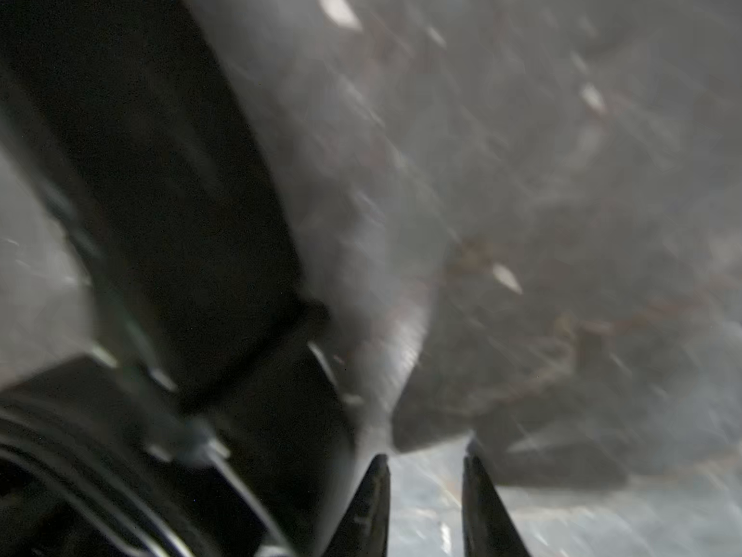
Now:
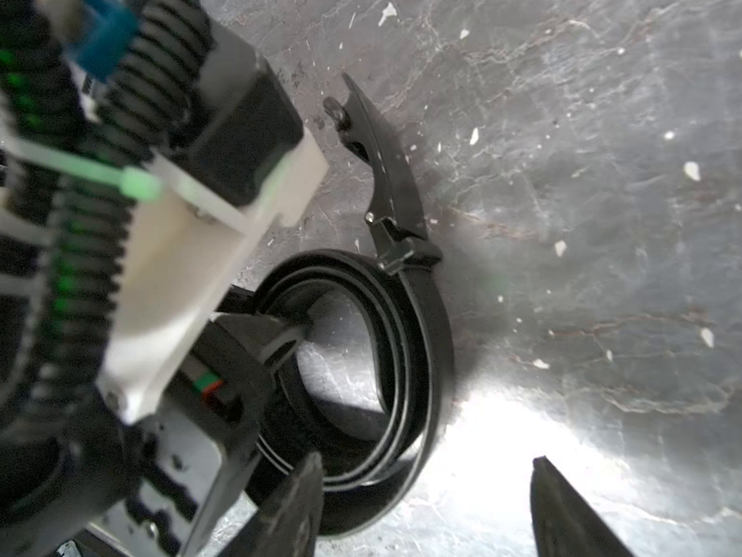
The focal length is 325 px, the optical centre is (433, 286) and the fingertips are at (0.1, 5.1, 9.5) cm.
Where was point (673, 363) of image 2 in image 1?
[485, 333]
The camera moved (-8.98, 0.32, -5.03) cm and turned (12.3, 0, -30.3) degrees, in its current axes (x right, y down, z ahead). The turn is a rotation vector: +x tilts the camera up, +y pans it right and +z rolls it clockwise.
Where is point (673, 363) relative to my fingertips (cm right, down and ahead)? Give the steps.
Match in image 1: (485, 333)
Lens distortion: small
Corrected for the turn = (485, 333) rotated by (-12.3, 0, 30.3) degrees = (437, 426)
Disparity in x = 437 - 673 = -236 px
Pixels from centre = 437 - 433 = 4 px
Depth = (focal length * move right - pixels from centre * move ahead) / disparity = (325 * (-8.98) - 4 * (-5.03)) / (-236) = (-2918.5 - (-20.12)) / (-236) = -2898.38 / (-236) = 12.3 cm
Right of the camera ~ 9.2 cm
Down from the camera ~ 2.7 cm
From the fingertips = (right, down, depth) - fingertips = (9.2, 2.7, 12.3) - (0.1, 5.1, 9.5) = (9.1, -2.4, 2.8) cm
Between the fingers? no
